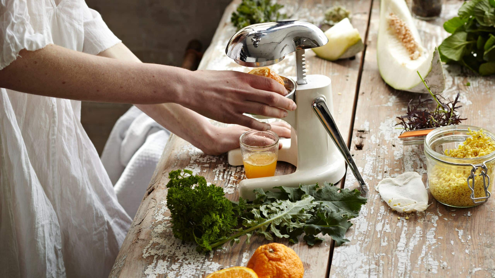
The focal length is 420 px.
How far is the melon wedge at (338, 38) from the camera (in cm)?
154.1
